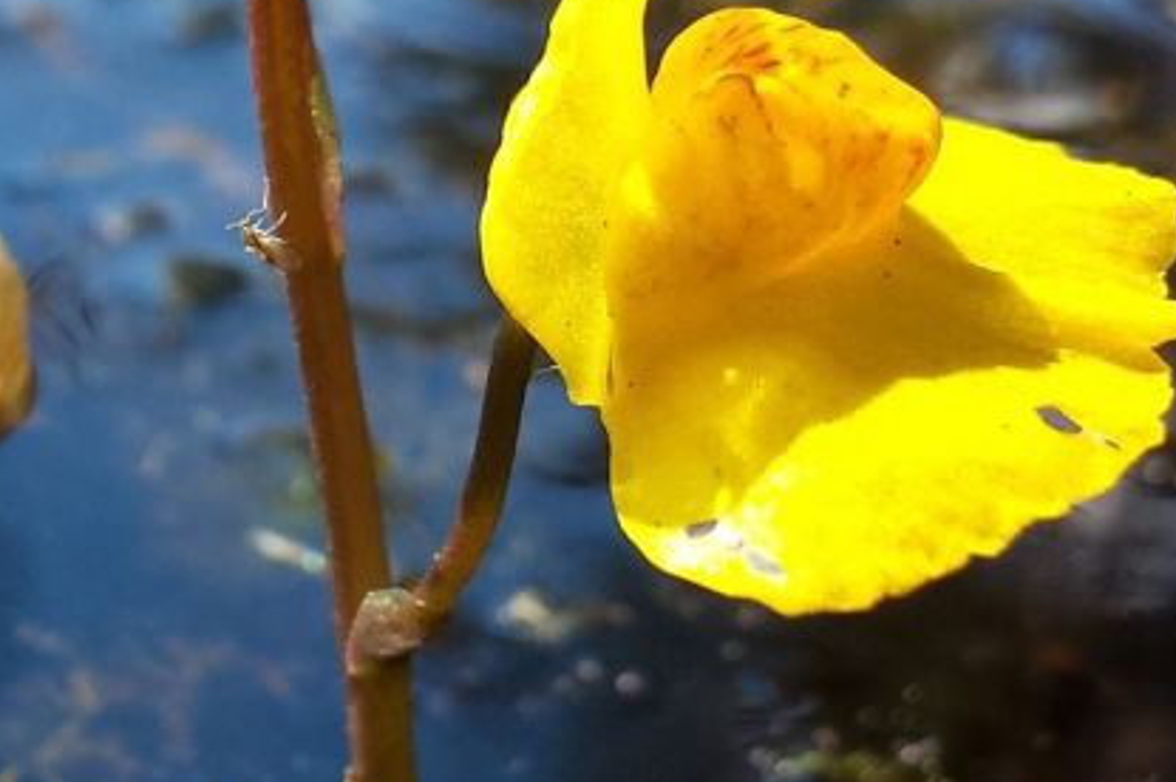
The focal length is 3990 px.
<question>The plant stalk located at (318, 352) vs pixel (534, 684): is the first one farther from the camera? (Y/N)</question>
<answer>N</answer>
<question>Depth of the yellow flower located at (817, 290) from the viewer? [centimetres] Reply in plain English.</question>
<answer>11.9cm from the camera.</answer>
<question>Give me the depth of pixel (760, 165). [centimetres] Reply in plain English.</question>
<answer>Around 11.6cm.</answer>
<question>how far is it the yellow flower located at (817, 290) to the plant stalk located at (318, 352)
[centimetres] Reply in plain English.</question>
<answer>It's about 1.5cm.</answer>
